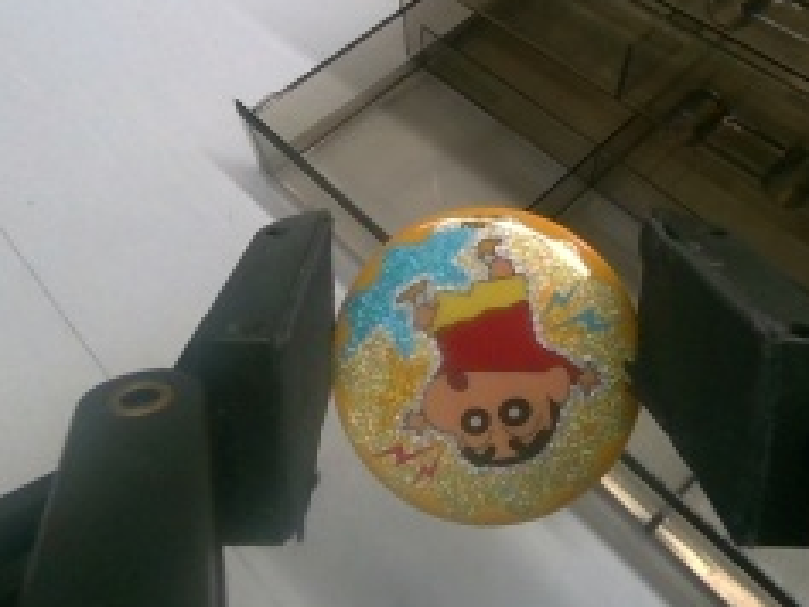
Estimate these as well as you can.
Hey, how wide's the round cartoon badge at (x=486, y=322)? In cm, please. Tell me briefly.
Somewhere near 3.5 cm.
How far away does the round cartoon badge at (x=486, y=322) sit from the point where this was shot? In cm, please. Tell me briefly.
Depth: 8.7 cm.
